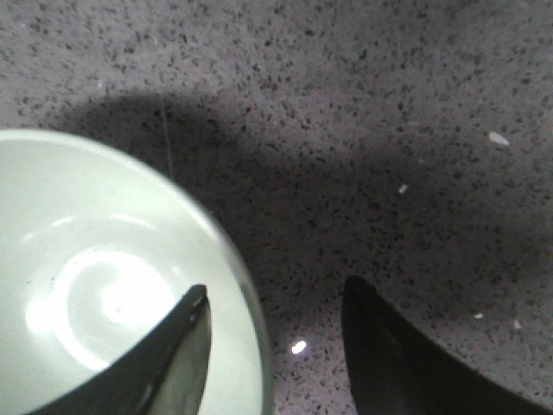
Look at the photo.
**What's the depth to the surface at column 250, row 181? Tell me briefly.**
Roughly 16.5 cm.

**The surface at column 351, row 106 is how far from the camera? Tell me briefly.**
The camera is 16.0 cm from the surface at column 351, row 106.

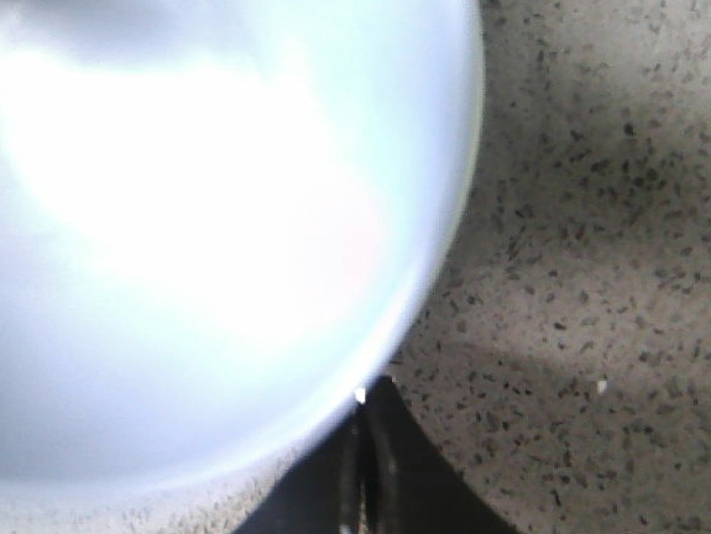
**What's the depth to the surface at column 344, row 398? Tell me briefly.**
Roughly 10.4 cm.

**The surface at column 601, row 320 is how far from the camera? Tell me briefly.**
The camera is 13.7 cm from the surface at column 601, row 320.

